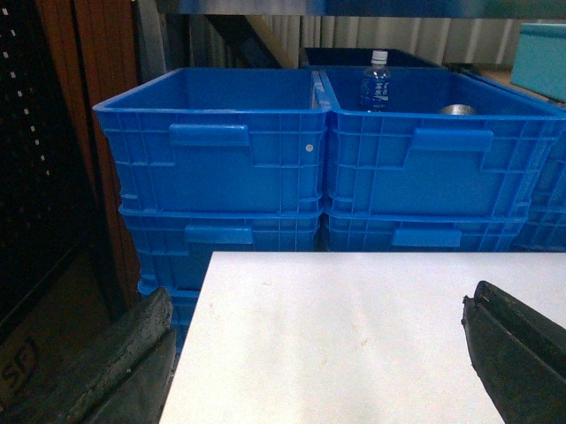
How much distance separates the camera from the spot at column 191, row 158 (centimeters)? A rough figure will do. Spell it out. Forty-nine centimetres
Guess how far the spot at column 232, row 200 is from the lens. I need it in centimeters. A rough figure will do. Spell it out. Fifty-two centimetres
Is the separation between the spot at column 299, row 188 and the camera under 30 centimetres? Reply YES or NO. NO
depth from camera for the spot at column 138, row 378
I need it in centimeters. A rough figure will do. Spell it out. Eight centimetres
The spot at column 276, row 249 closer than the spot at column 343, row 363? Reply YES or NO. NO
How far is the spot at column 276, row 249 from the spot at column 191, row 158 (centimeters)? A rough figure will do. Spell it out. Nineteen centimetres
